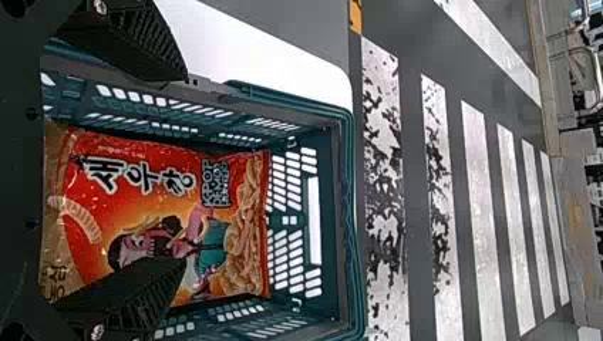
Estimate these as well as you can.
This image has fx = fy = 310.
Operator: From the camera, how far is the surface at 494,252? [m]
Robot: 2.91
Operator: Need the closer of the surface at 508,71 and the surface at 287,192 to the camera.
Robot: surface at 287,192
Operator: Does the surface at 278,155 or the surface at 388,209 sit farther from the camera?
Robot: surface at 388,209
